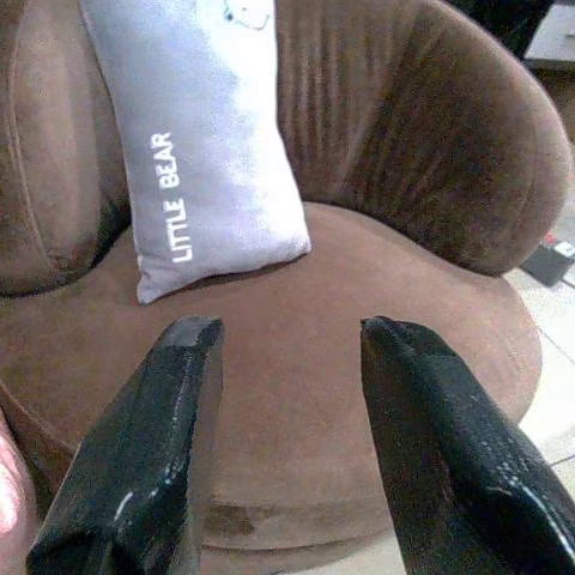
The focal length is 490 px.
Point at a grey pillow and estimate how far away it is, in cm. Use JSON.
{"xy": [189, 133], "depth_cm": 56.1}
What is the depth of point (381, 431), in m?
0.091
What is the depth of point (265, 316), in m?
0.592
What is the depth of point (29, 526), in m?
0.478
